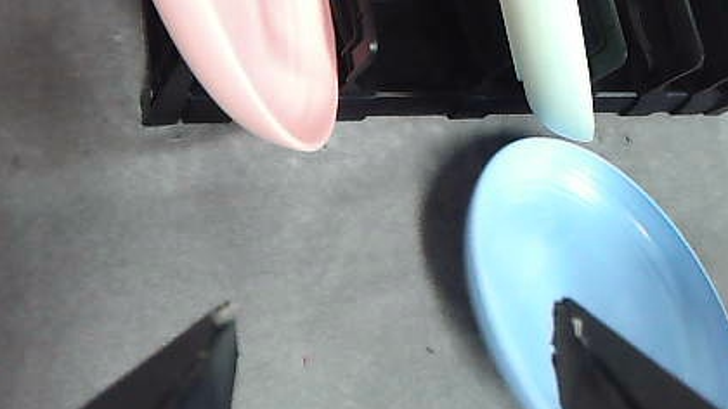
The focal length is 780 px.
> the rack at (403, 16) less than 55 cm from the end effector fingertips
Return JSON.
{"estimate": true}
